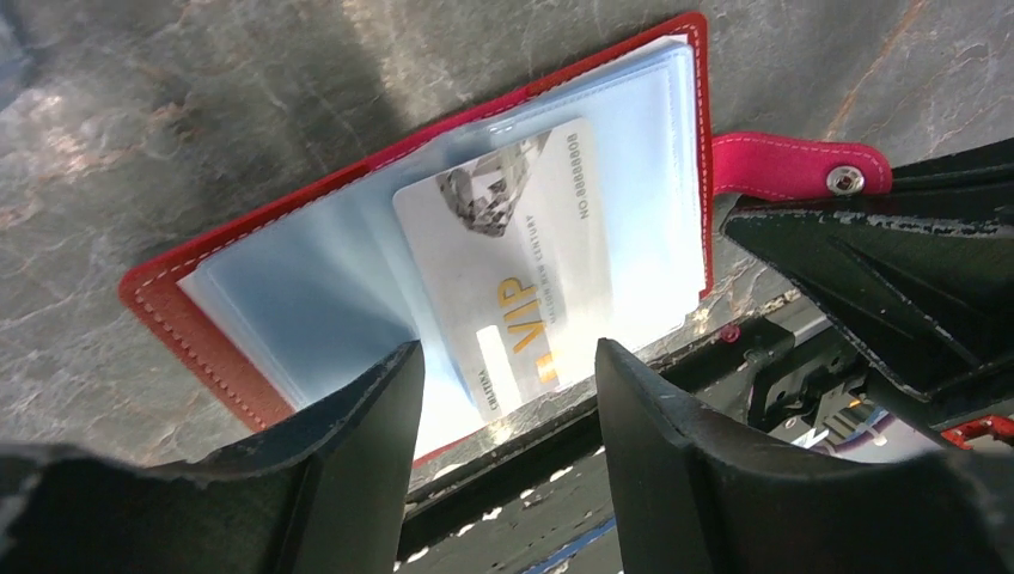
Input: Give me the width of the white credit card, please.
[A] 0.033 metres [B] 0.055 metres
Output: B
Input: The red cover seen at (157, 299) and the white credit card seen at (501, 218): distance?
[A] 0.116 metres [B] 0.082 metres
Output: B
